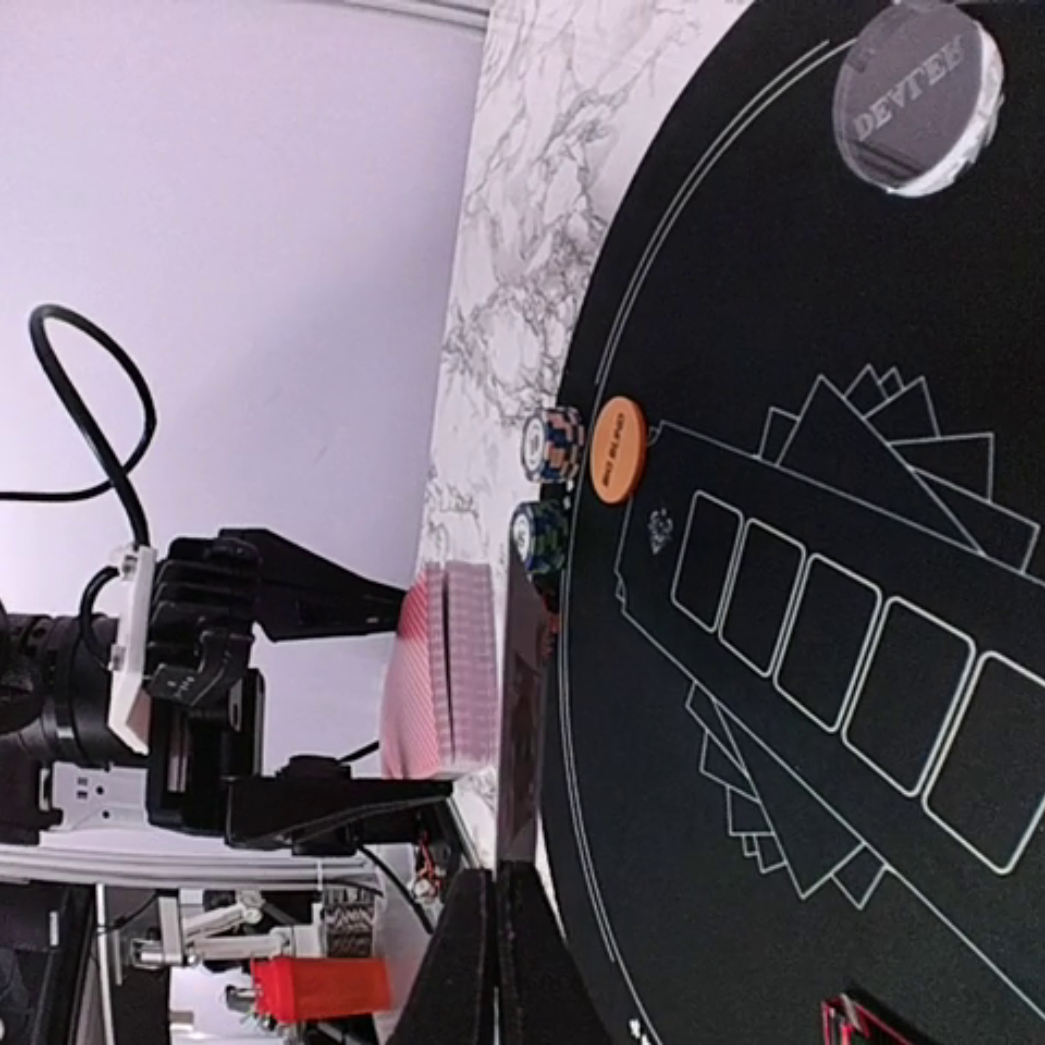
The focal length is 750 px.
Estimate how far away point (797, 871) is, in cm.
20.3
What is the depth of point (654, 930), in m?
0.276
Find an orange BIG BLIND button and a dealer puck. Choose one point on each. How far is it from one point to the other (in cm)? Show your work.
Orange BIG BLIND button: at (621, 429), depth ≈ 33.6 cm
Dealer puck: at (921, 77), depth ≈ 15.7 cm
Difference across the image ≈ 9.9 cm
Depth difference = 33.6 − 15.7 = 17.9 cm
Total distance = √(difference across the image² + depth difference²) = √(9.9² + 17.9²) = 20.5 cm
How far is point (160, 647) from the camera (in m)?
0.169
